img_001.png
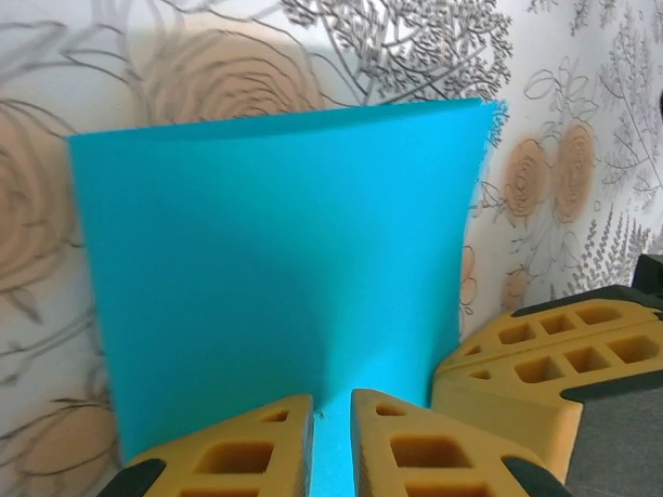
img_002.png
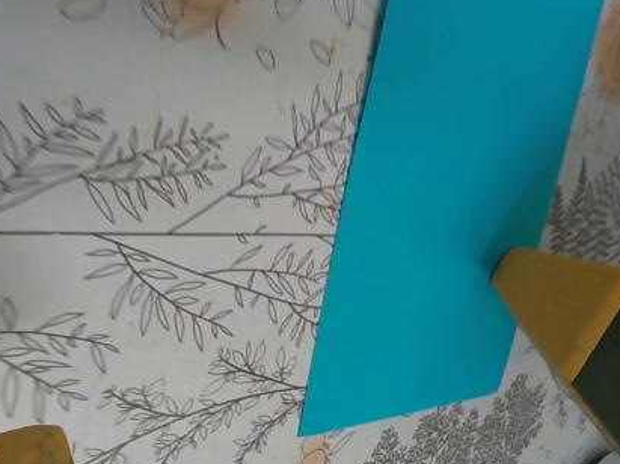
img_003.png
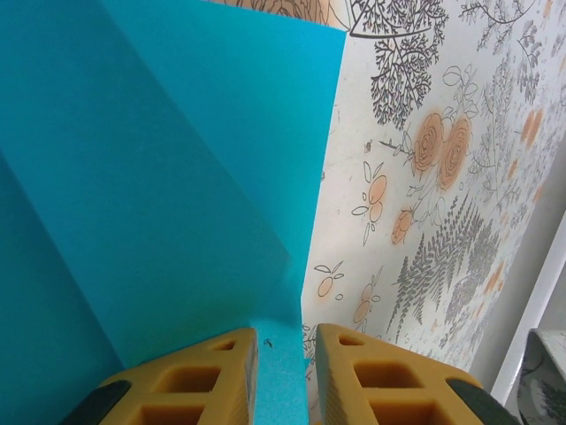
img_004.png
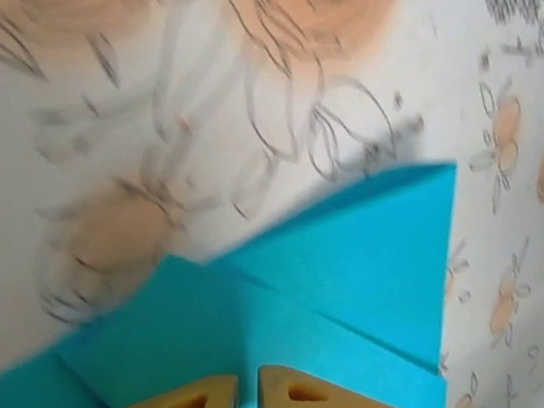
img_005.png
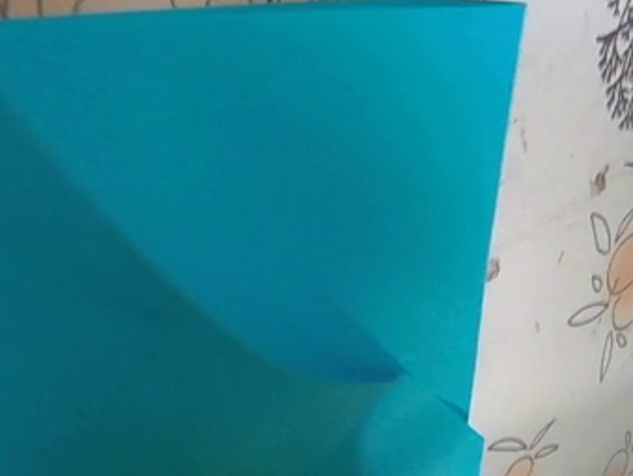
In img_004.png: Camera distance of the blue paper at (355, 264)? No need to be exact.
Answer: Around 0.10 metres.
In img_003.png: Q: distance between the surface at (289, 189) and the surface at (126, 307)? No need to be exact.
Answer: approx 0.05 metres
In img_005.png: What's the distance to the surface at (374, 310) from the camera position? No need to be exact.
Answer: 0.09 metres.
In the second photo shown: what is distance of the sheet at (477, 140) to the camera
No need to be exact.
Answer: I'd estimate 0.19 metres.
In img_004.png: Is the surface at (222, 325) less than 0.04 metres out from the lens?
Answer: no
